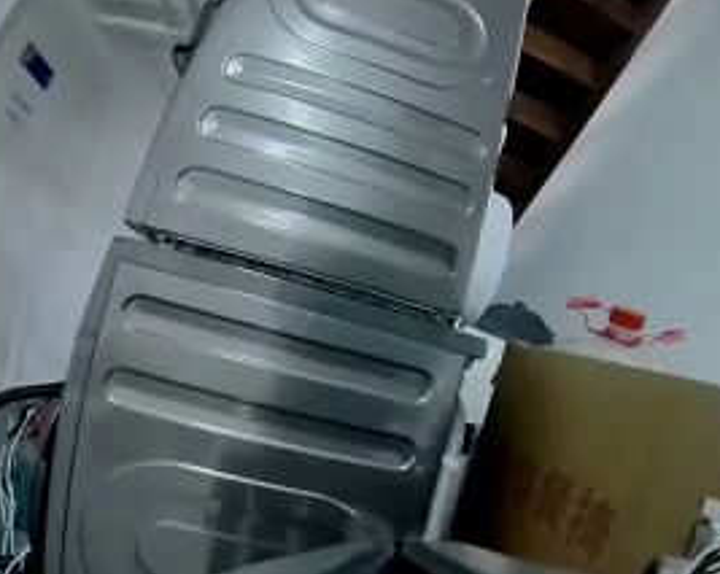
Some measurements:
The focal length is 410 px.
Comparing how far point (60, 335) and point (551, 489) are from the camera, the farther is point (60, 335).
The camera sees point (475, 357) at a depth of 0.537 m.
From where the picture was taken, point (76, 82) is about 1.994 m away.
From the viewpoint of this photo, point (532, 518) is 0.548 m away.
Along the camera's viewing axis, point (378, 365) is 0.512 m out.
